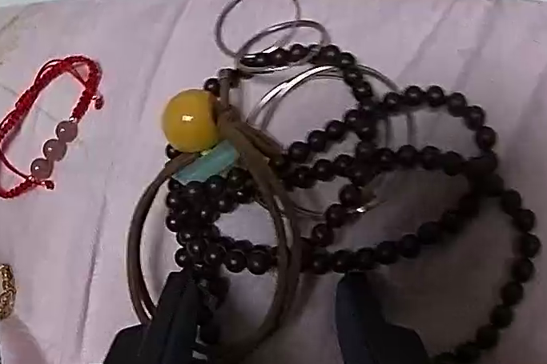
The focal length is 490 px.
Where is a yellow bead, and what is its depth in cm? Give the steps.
Location: (187, 115)
Opposite edges: (183, 90), (194, 152)
Size in pixels = √((194 − 183)² + (152 − 90)²) = 63 px
True size ≈ 1.7 cm
Depth = focal length × true size / size in pixels = 490 × 1.7 / 63 = 13.2 cm
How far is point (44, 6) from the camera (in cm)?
20.8
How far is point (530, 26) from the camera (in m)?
0.121
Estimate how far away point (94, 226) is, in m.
0.154
